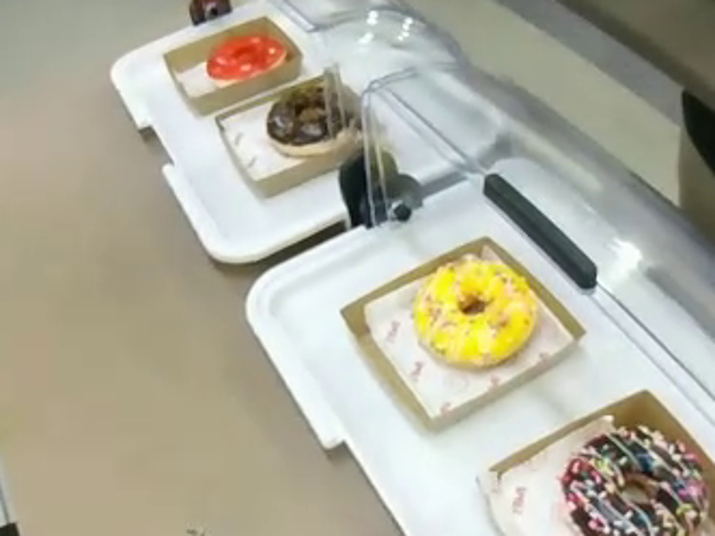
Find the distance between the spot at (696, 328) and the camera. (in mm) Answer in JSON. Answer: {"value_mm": 367}
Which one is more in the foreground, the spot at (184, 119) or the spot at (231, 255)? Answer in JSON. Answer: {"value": "spot at (231, 255)"}
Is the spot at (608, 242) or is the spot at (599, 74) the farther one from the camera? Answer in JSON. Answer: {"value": "spot at (599, 74)"}
